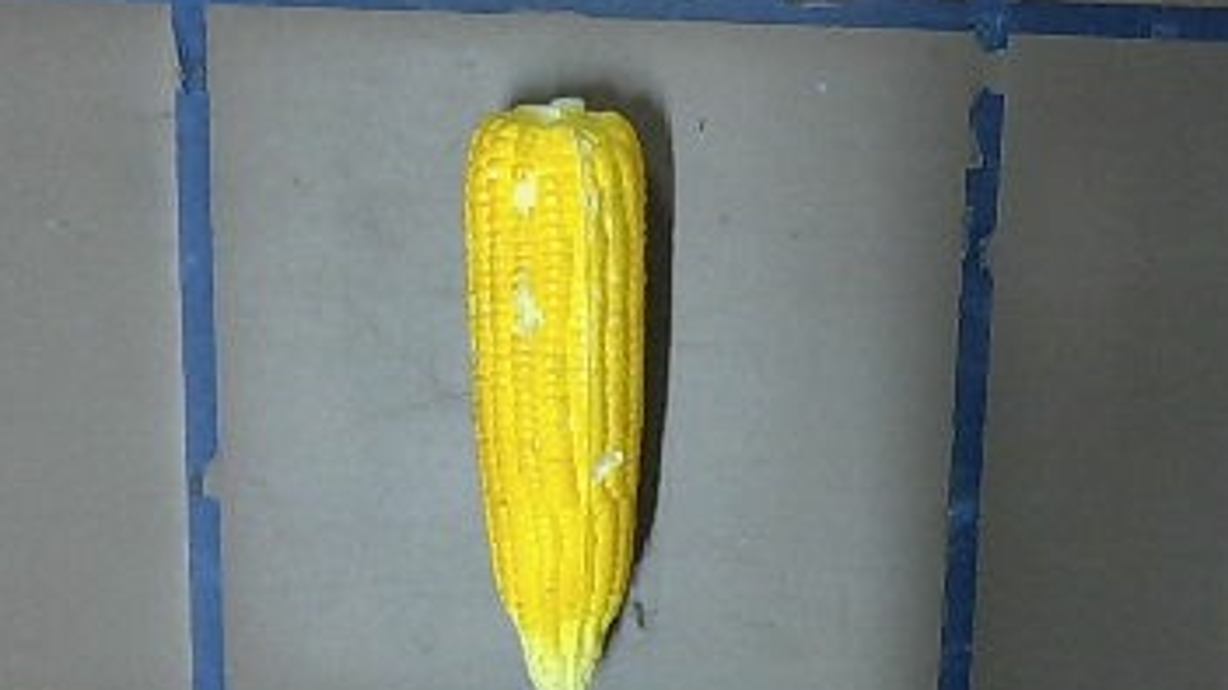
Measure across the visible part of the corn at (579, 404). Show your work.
True size: about 4.7 cm
Edge pixels: (474, 404), (641, 404)
Size in pixels = 641 - 474 = 167 px
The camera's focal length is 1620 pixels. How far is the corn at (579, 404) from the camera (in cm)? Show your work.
Depth = focal length * true size / size in pixels = 1620 * 4.7 / 167 = 45.6 cm
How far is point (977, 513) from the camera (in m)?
0.512
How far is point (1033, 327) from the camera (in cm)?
50.0
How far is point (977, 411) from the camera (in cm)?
50.5
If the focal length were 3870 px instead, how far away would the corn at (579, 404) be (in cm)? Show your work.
Depth = focal length * true size / size in pixels = 3870 * 4.7 / 167 = 108.9 cm
